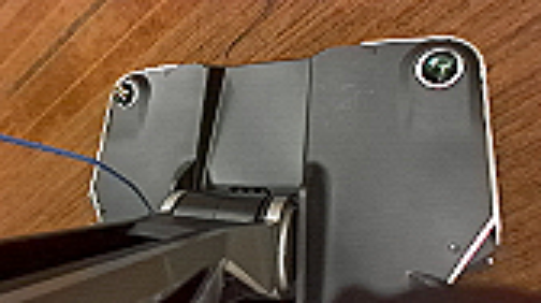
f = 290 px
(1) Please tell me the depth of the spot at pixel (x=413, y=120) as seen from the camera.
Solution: The camera is 0.394 metres from the spot at pixel (x=413, y=120).
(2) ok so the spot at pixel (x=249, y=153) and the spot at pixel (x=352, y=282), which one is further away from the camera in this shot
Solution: the spot at pixel (x=249, y=153)
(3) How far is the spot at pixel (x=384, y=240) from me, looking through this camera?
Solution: Roughly 0.379 metres.
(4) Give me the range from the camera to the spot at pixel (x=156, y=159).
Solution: That's 0.520 metres.
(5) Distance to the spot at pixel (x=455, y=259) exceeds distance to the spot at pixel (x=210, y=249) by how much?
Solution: My estimate is 0.123 metres.
